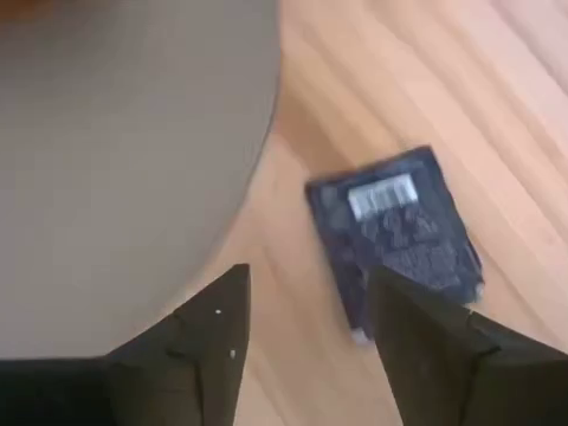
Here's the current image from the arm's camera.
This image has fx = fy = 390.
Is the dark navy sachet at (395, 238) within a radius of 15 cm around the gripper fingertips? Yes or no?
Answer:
yes
